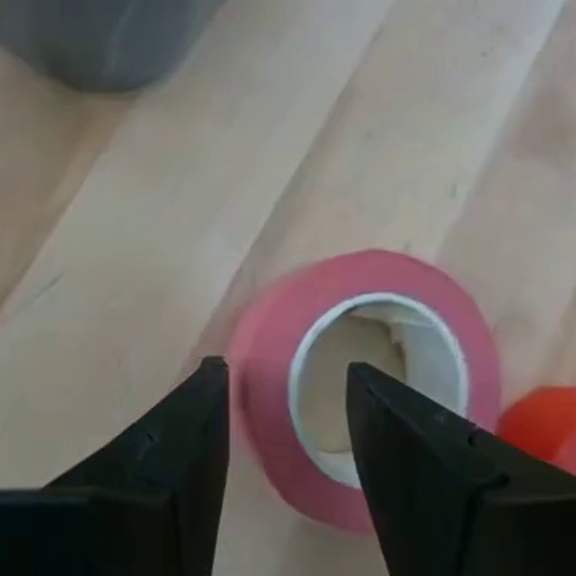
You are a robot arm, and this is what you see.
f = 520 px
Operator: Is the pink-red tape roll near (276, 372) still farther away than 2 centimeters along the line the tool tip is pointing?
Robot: nope
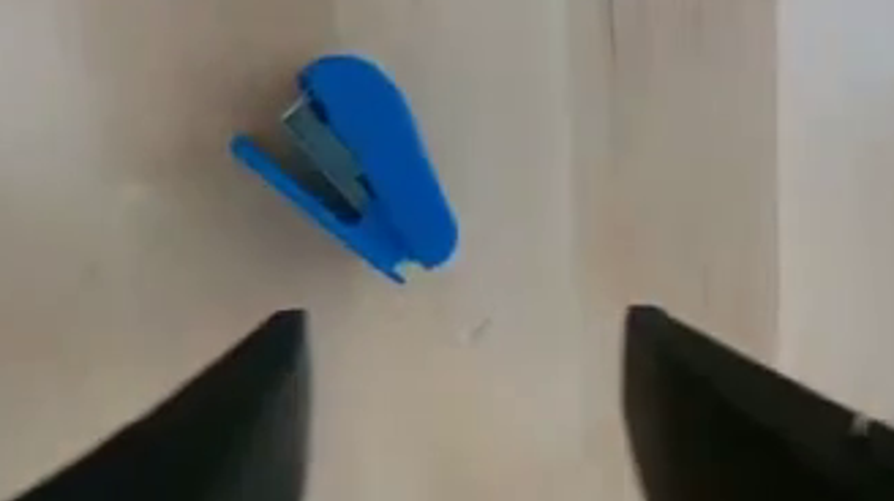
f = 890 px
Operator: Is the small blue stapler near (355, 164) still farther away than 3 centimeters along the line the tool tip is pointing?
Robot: yep
